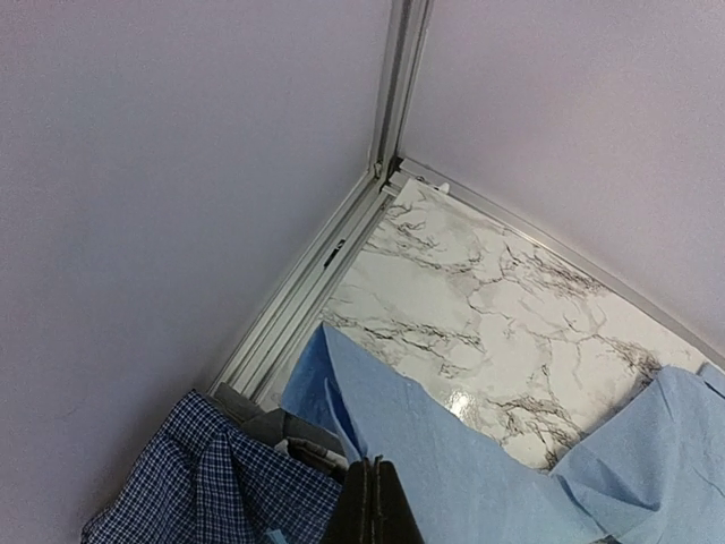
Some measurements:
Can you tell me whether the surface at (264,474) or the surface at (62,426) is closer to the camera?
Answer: surface at (62,426)
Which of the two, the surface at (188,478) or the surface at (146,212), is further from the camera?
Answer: surface at (188,478)
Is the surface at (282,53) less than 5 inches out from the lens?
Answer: No.
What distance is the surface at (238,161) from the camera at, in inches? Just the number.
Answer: 9.7
